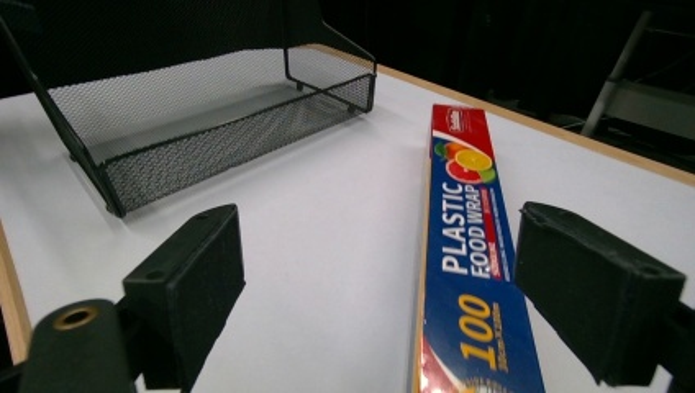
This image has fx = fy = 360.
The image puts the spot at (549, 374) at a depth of 20.7 cm.
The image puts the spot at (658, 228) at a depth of 31.0 cm.
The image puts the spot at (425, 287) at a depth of 18.4 cm.
